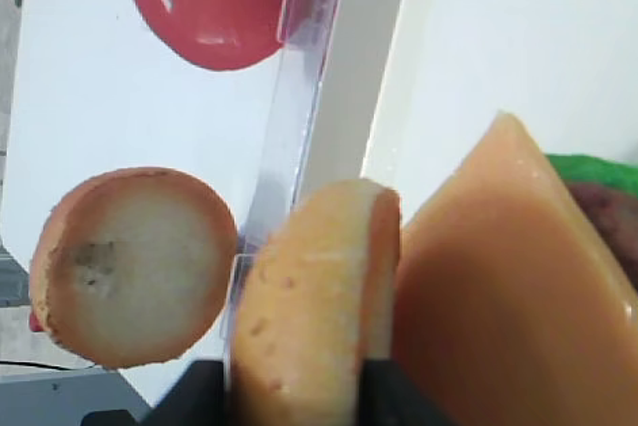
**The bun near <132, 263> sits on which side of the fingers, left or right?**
Left

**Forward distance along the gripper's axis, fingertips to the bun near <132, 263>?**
Approx. 168 millimetres

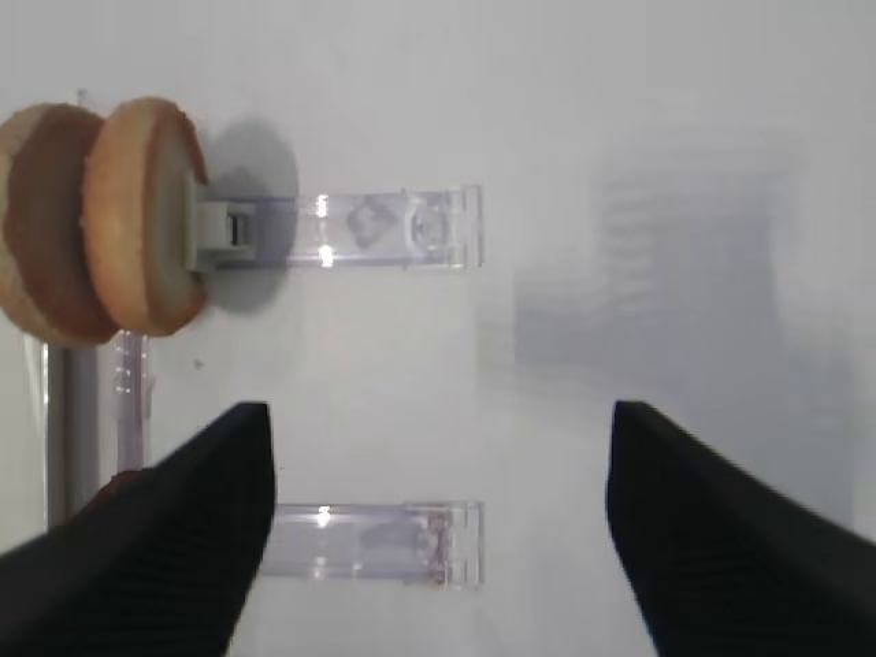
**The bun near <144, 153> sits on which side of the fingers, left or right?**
Left

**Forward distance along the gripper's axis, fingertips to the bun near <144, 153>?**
Approx. 134 millimetres

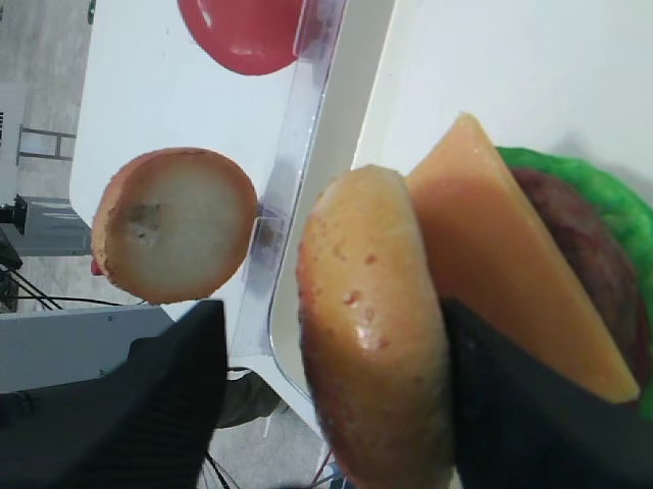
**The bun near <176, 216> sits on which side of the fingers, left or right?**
Left

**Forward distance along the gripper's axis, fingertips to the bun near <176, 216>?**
Approx. 161 millimetres

